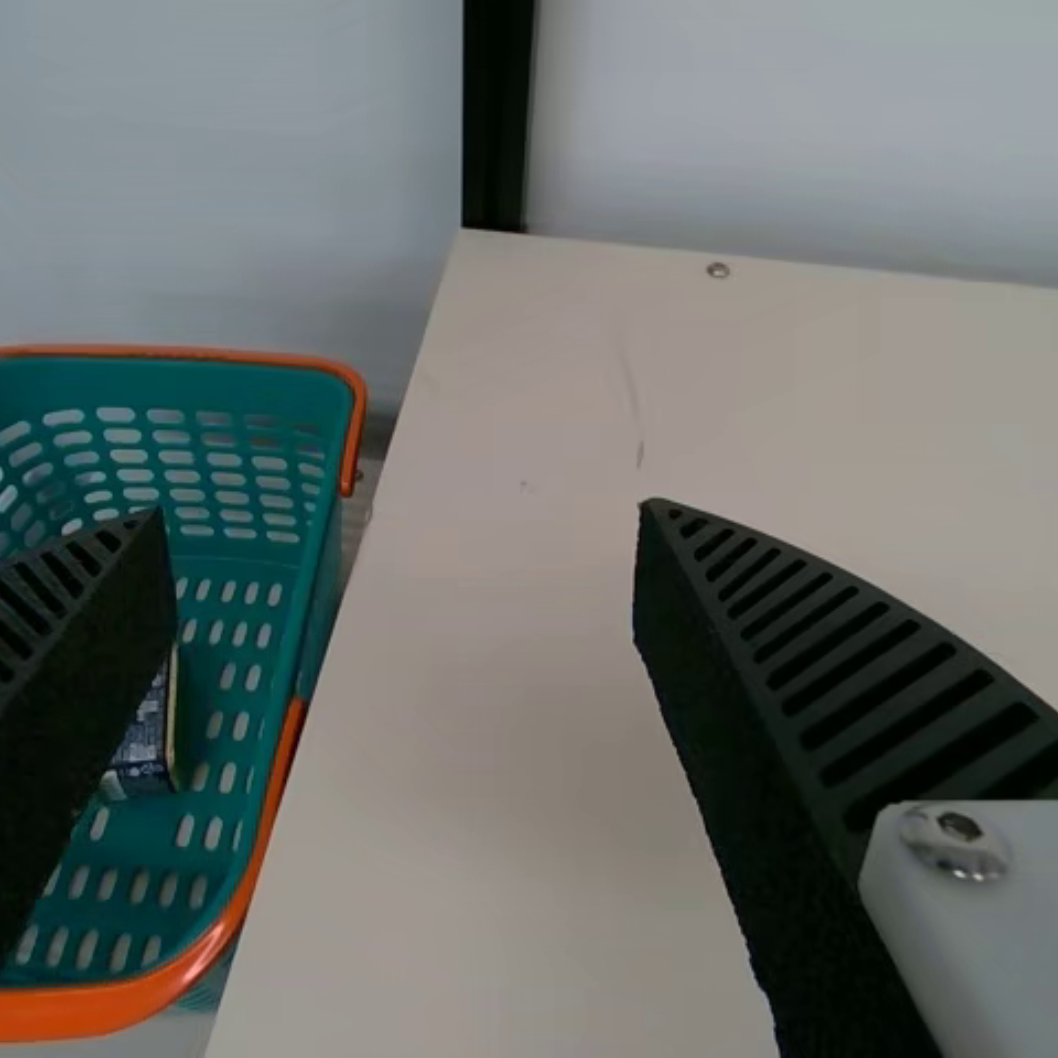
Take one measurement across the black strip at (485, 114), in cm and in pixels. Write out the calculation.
Actual span ~ 3.8 cm
Opposite edges: (463, 113), (526, 116)
Span in pixels = sqrt((526 - 463)**2 + (116 - 113)**2) = 63 px
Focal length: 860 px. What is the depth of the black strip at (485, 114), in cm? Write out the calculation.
Distance from the camera = focal length * actual span / span in pixels = 860 * 3.8 / 63 = 51.9 cm
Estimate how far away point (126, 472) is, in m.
0.63
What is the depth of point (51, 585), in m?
0.11
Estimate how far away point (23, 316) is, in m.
0.76
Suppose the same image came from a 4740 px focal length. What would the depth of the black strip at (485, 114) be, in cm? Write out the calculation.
Distance from the camera = focal length * actual span / span in pixels = 4740 * 3.8 / 63 = 285.9 cm
